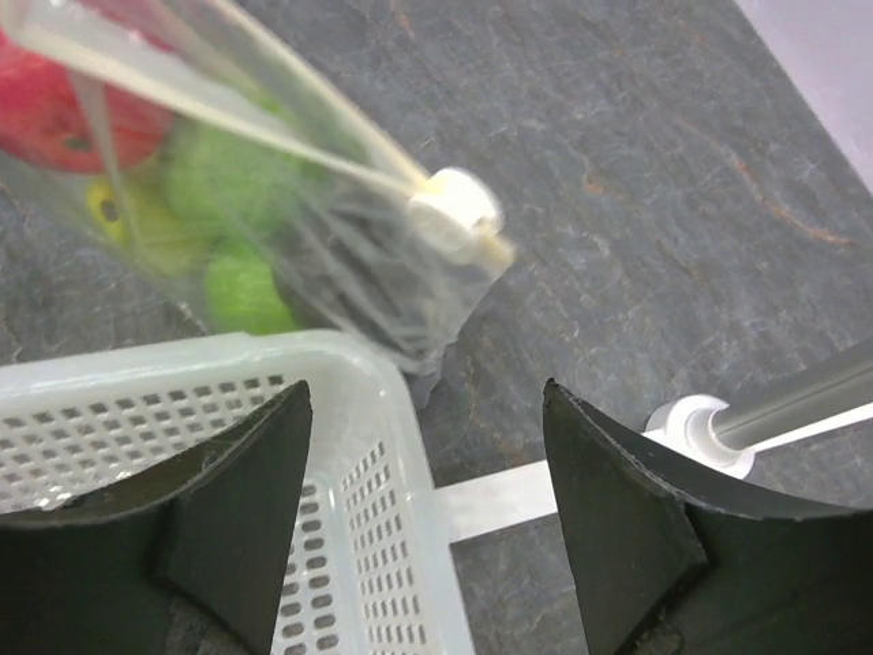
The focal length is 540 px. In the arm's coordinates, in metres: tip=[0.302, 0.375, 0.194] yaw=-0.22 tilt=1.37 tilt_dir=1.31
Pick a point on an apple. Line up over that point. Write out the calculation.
Apple: at (44, 126)
Spot straight below the gripper: (400, 466)
Error right in the picture ≈ -0.137 m
Error up in the picture ≈ 0.105 m
Picture right, in the arm's axes = (cos(yaw), sin(yaw)) = (cos(-0.22), sin(-0.22)) = (0.976, -0.218)
Picture up, in the arm's axes = (-sin(yaw), cos(yaw)) = (0.218, 0.976)
Move = error right * picture right + error up * picture up = -0.137 * (0.976, -0.218) + 0.105 * (0.218, 0.976) = (-0.111, 0.132) m
Goal = tip + move = (0.302, 0.375) + (-0.111, 0.132) = (0.191, 0.507) m
Length of the move = sqrt((-0.111)^2 + 0.132^2) = 0.172 m
Lined up to begin with (within 0.02 m)? 0.172 >= 0.02, so no
